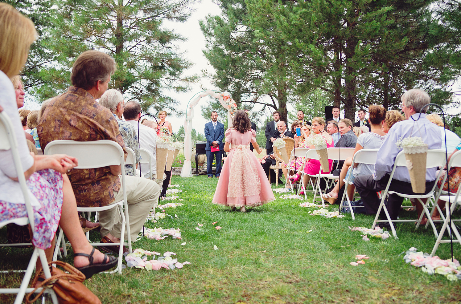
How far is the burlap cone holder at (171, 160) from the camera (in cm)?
445.3
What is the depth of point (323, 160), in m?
4.42
